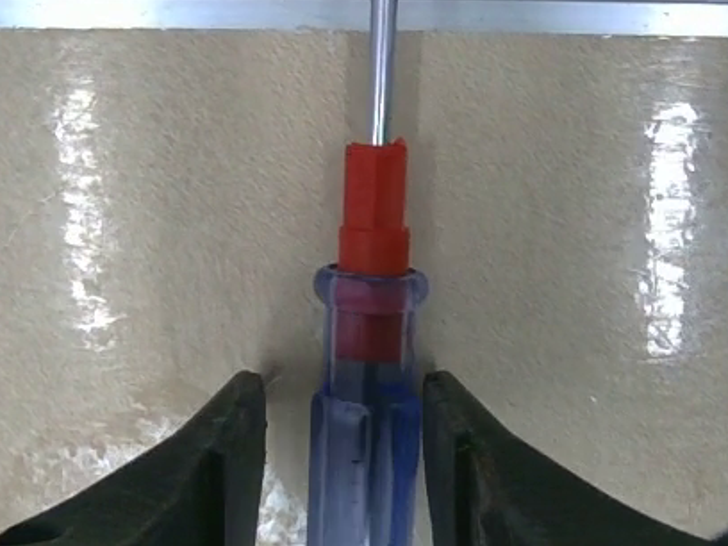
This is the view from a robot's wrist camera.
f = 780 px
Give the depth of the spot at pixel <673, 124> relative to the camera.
0.145 m.

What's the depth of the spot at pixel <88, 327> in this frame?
0.155 m.

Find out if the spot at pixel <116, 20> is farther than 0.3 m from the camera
No.

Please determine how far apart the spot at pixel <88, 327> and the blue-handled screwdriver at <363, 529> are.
0.068 m.

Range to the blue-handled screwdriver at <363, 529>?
0.140 m.

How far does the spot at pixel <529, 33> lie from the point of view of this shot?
0.144 m.

